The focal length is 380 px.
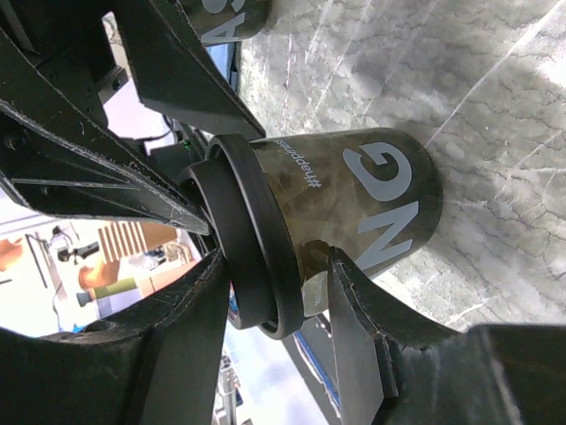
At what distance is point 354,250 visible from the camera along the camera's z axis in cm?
14.3

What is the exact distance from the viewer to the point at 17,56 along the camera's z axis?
12.0 cm

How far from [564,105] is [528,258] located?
6.0cm

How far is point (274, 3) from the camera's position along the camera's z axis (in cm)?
27.2

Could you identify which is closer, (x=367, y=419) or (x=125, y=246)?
(x=367, y=419)

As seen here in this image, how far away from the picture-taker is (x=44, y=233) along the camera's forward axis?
100.1 cm

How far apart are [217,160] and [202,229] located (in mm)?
35

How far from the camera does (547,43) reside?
12.2 cm

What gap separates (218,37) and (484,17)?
18.3cm

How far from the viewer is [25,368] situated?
1.50 inches

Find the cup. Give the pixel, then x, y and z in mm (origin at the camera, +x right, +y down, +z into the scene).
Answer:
[373,201], at (35, -4, 147)

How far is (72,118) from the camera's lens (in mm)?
134

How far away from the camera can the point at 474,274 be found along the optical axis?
0.176 metres

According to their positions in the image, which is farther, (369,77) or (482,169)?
(369,77)

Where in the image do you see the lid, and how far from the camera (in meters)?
(251, 230), 0.128 meters

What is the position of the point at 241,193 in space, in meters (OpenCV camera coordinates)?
(-0.014, -0.006, 0.131)

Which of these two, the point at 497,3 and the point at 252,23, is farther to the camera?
the point at 252,23

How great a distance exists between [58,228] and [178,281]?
106.5 centimetres

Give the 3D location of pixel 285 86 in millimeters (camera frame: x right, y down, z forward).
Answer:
(2, -96, 291)
